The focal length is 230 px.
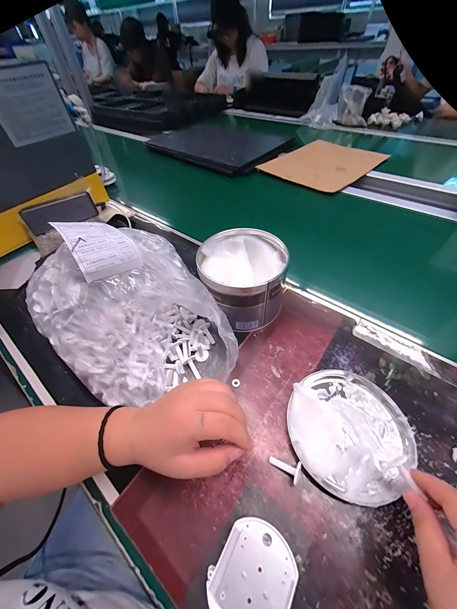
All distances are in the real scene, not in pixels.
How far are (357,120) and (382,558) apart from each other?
4.487 feet

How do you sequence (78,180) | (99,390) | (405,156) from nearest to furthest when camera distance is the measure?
(99,390) < (78,180) < (405,156)

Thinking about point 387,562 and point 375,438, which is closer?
point 387,562

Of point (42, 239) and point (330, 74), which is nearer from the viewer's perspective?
point (42, 239)

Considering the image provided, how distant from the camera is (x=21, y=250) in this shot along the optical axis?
1.677 feet

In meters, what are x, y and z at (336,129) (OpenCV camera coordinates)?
(0.482, -0.785, 1.022)

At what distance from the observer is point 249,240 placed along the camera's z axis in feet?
1.208

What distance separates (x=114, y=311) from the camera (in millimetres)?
301

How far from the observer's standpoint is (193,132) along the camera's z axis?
1.122 meters

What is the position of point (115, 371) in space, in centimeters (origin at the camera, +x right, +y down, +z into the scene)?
(-14.5, 8.5, 29.6)

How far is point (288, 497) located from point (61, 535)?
1.190ft

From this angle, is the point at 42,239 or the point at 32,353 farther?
the point at 42,239

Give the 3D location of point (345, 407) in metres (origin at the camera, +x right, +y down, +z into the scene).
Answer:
(0.142, 0.124, 0.284)

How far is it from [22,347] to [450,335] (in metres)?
1.143

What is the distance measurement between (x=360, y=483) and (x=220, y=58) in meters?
2.172

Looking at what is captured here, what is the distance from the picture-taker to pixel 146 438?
0.206m

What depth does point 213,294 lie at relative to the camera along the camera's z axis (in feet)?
1.014

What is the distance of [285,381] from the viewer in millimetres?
309

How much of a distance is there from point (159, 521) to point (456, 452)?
0.316 m

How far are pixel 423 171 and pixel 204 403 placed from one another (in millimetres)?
1737

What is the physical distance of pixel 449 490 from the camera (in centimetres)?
18.3

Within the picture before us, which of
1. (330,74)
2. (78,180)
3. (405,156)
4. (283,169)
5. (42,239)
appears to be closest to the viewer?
(42,239)

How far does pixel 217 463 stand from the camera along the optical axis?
200mm
